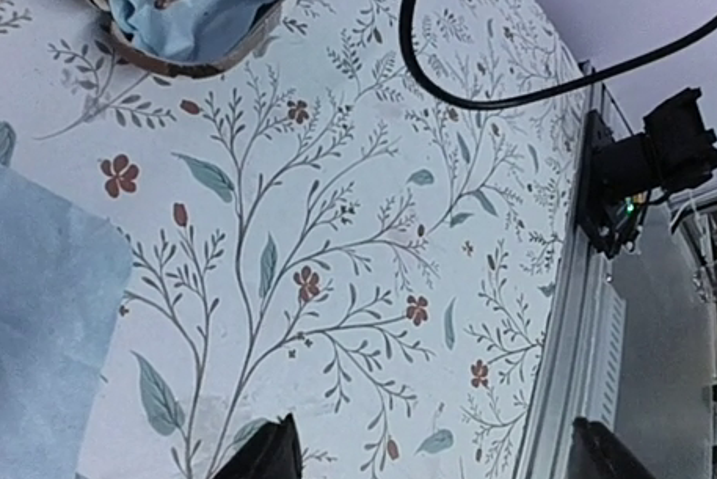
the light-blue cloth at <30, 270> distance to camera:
14.3 cm
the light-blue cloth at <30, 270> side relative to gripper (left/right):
left
